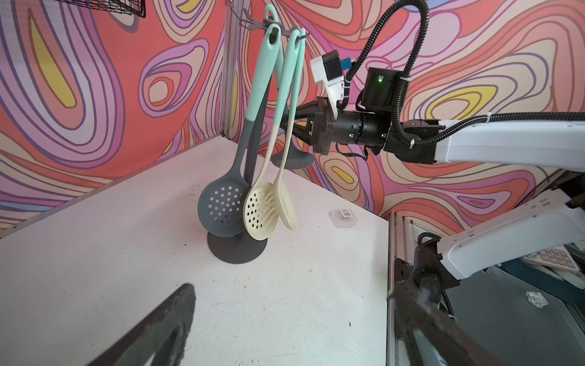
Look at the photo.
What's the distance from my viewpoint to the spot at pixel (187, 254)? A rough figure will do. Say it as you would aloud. forty-three centimetres
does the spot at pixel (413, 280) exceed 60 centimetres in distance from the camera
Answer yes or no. no
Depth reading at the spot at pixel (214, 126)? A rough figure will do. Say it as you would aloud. eighty-three centimetres
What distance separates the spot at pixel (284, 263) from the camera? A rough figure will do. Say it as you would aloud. forty-eight centimetres
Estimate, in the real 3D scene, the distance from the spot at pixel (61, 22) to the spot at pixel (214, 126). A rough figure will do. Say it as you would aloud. forty-eight centimetres
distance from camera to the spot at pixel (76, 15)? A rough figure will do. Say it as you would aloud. thirty-seven centimetres
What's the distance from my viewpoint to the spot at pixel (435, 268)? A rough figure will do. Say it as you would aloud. forty centimetres
